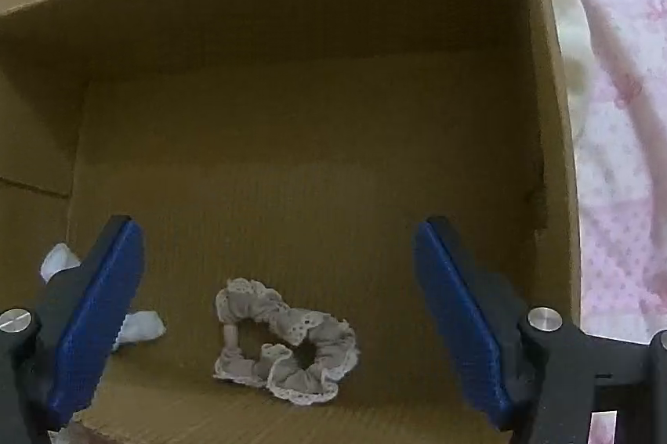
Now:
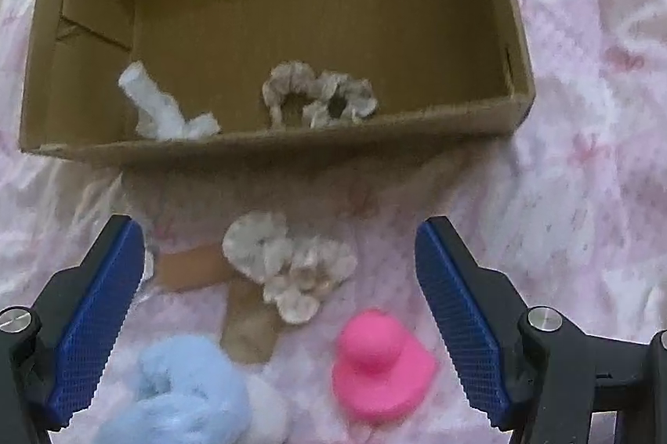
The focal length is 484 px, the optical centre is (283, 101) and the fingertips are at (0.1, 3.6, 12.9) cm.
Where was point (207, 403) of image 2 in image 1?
out of view
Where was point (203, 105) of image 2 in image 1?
[146, 296]
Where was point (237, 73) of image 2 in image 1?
[190, 264]
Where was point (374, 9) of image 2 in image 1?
[372, 218]
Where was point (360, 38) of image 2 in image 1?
[349, 258]
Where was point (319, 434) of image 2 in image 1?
out of view
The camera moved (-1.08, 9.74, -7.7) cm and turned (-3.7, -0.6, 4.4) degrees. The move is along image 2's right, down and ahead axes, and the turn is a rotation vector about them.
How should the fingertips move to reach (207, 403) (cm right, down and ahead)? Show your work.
In image 1: out of view, so can't triangulate
Depth ≈ 17.1 cm
Right of the camera ≈ -3.2 cm
Down from the camera ≈ 12.6 cm
From the fingertips = (right, down, depth) - fingertips = (-3.2, 12.6, 17.1) - (0.1, 3.6, 12.9) = (-3.3, 9.0, 4.2) cm
Would the fingertips close on that exact spot? no
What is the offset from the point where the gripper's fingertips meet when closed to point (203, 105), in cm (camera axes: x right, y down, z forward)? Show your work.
In image 1: (146, 296)
Lens distortion: too large to triangulate
Depth ≈ 33.7 cm
Right of the camera = (x - centre x) × depth / focal length = (203 - 283) × 33.7 / 484 = -5.6 cm
Down from the camera = (y - centre y) × depth / focal length = (105 - 101) × 33.7 / 484 = 0.3 cm
From the fingertips = (right, down, depth) - fingertips = (-5.6, 0.3, 33.7) - (0.1, 3.6, 12.9) = (-5.7, -3.3, 20.8) cm
Would the fingertips close on that exact spot? no
